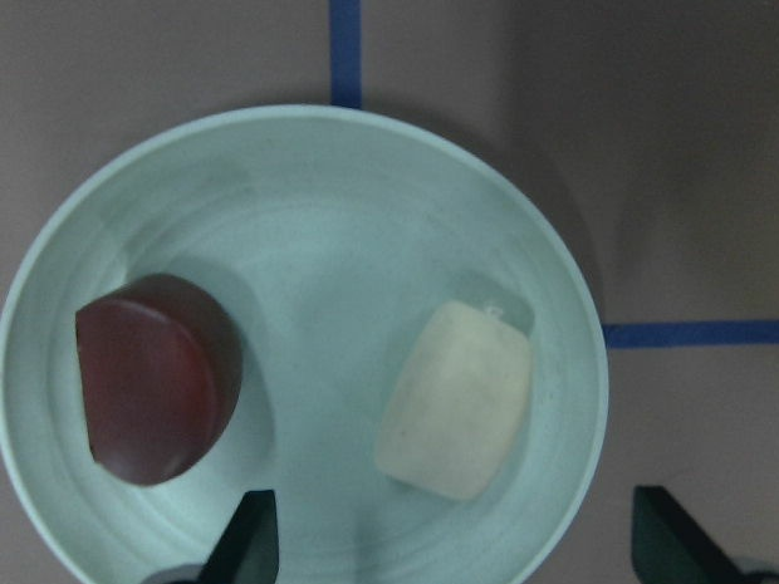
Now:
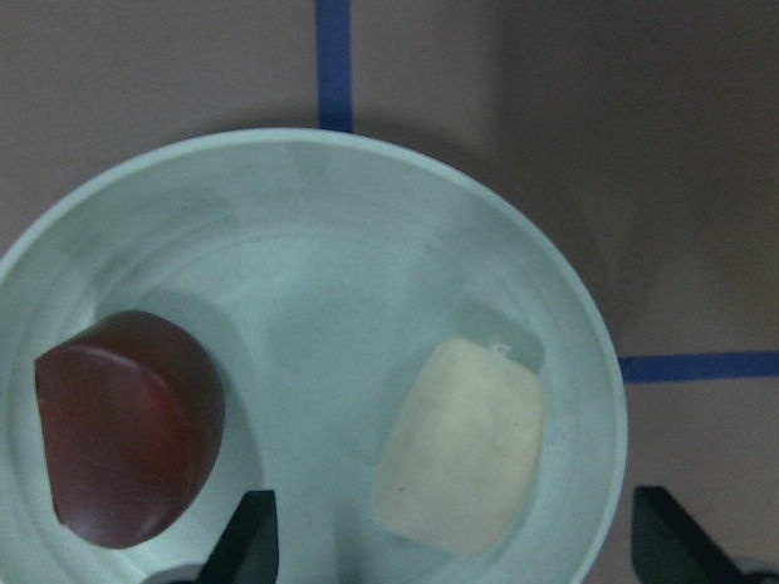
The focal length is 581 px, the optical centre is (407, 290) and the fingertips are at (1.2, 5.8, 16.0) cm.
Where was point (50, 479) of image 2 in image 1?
[87, 421]
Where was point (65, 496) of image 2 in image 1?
[100, 437]
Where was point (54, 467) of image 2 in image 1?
[91, 410]
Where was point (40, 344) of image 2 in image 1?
[78, 302]
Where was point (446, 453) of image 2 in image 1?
[444, 401]
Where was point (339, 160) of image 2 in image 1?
[349, 135]
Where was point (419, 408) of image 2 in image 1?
[419, 362]
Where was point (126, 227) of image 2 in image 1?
[156, 196]
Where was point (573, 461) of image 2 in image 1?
[560, 418]
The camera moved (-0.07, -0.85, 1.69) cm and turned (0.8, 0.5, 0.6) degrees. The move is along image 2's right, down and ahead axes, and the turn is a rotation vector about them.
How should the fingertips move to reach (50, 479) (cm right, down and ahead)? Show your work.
Same point in image 1: (87, 421)
Lens distortion: small
With the camera's turn undone = (87, 421) rotated by (-0.8, -0.5, -0.6) degrees = (81, 434)
Disparity in y = 434 - 479 = -45 px
Pixels from centre = 434 - 290 = 144 px
Depth = (focal length * move down - pixels from centre * move ahead) / disparity = (581 * (-0.85) - 144 * 1.69) / (-45) = (-493.85 - 243.36) / (-45) = -737.21 / (-45) = 16.4 cm
Right of the camera = (x - centre x) * depth / focal length = (50 - 407) * 16.4 / 581 = -10.1 cm
Down from the camera = (y - centre y) * depth / focal length = (479 - 290) * 16.4 / 581 = 5.3 cm
From the fingertips = (right, down, depth) - fingertips = (-10.1, 5.3, 16.4) - (1.2, 5.8, 16.0) = (-11.3, -0.5, 0.4) cm
Between the fingers? no
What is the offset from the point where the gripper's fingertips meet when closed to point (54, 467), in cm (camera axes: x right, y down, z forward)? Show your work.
Same point in image 1: (91, 410)
Lens distortion: small
With the camera's turn undone = (91, 410) rotated by (-0.8, -0.5, -0.6) degrees = (85, 422)
Disparity in y = 422 - 467 = -45 px
Pixels from centre = 422 - 290 = 132 px
Depth = (focal length * move down - pixels from centre * move ahead) / disparity = (581 * (-0.85) - 132 * 1.69) / (-45) = (-493.85 - 223.08) / (-45) = -716.93 / (-45) = 15.9 cm
Right of the camera = (x - centre x) * depth / focal length = (54 - 407) * 15.9 / 581 = -9.7 cm
Down from the camera = (y - centre y) * depth / focal length = (467 - 290) * 15.9 / 581 = 4.8 cm
From the fingertips = (right, down, depth) - fingertips = (-9.7, 4.8, 15.9) - (1.2, 5.8, 16.0) = (-10.9, -1.0, -0.1) cm
Between the fingers? no
